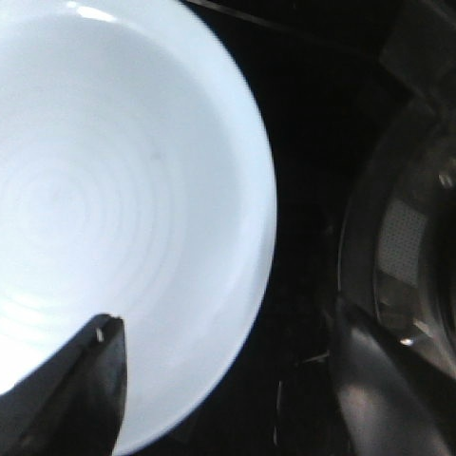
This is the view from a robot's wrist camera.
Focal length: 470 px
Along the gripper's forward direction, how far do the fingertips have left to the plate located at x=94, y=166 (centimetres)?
8.5
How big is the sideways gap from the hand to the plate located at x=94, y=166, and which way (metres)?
0.053 left
